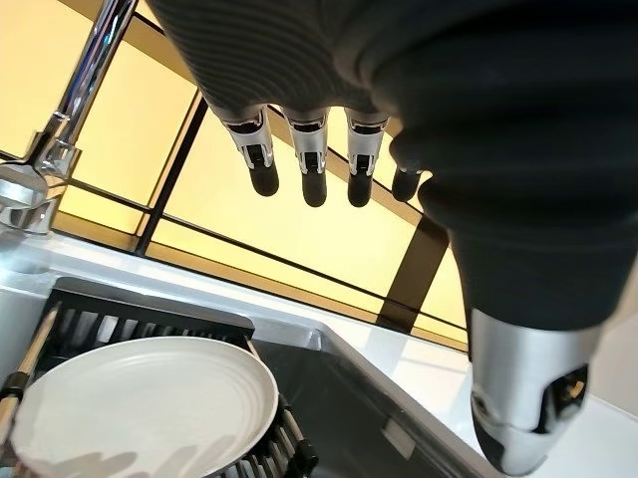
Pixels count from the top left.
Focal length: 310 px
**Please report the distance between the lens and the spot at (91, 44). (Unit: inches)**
Maybe 12.9 inches.

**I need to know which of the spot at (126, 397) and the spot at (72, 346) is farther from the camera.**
The farther one is the spot at (72, 346).

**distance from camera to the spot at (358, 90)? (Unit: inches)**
Estimated at 3.0 inches.

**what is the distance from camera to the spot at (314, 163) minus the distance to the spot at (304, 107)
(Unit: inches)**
By about 3.6 inches.

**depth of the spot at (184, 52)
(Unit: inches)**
Close to 2.8 inches.

